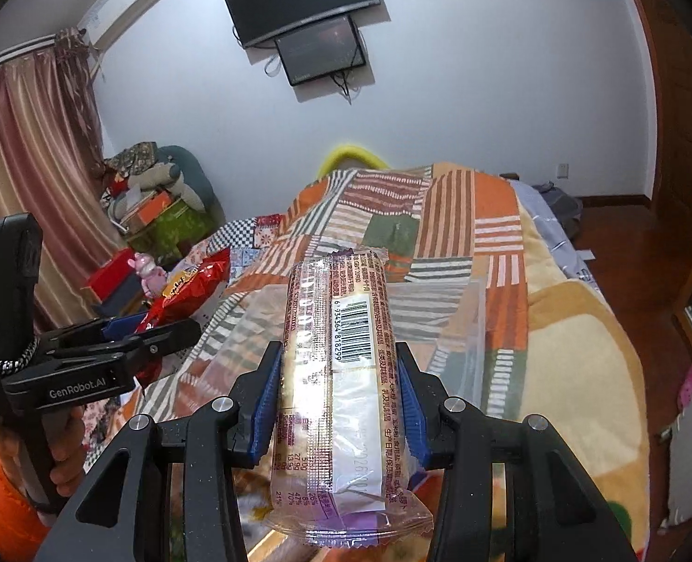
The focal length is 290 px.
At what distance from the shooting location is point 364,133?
1.351 m

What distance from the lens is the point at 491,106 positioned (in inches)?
44.64

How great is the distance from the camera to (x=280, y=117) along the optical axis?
133.7 centimetres

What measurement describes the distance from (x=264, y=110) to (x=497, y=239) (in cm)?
137.7

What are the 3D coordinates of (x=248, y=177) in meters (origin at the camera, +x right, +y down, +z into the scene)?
(-0.580, -0.623, 1.579)

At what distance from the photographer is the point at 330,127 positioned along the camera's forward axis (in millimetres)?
1350

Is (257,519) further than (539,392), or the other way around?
(539,392)

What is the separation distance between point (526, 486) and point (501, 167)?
66.00 inches

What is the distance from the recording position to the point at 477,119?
1.200m

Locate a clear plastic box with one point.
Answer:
[465,317]

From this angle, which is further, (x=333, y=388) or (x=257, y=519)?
(x=257, y=519)

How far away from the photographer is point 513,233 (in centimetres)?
48.2

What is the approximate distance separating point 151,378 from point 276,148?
5.116 ft

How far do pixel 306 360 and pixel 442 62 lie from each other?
4.973 ft

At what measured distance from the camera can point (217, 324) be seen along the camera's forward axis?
40.9cm

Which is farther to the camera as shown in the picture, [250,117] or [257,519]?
[250,117]

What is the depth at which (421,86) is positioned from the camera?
1144mm

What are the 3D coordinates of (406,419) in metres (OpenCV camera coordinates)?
(0.020, 0.045, 0.085)
